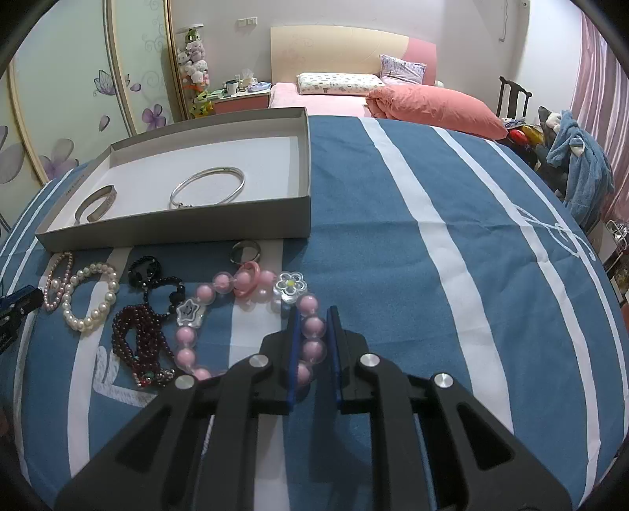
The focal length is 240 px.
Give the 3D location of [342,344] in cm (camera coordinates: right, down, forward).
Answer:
(1.1, 3.4, 9.0)

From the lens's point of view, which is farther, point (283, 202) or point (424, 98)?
point (424, 98)

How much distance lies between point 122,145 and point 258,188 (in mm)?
289

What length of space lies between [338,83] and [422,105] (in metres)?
0.826

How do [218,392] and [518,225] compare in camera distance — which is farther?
[518,225]

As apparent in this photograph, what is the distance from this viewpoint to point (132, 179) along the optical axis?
0.234 meters

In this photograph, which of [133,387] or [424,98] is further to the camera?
[424,98]

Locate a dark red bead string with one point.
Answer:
(137, 342)

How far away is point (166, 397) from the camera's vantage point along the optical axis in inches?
2.17

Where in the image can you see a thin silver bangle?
(208, 190)

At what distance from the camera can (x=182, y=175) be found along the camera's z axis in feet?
0.740

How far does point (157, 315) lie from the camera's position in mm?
122

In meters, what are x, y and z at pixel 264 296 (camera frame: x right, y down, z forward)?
(-0.028, 0.023, 0.138)

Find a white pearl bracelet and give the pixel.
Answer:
[91,299]

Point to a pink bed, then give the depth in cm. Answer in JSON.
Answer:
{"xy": [321, 103], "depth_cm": 127.4}

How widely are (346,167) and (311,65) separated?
6.589 ft

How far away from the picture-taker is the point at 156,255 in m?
0.156

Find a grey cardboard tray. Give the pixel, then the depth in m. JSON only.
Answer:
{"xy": [188, 232], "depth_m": 0.151}

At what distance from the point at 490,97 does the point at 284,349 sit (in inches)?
123.66

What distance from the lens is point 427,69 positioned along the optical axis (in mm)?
1521

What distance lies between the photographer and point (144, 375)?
9.7 cm

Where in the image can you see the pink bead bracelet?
[220, 287]

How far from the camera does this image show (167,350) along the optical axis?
0.361 ft
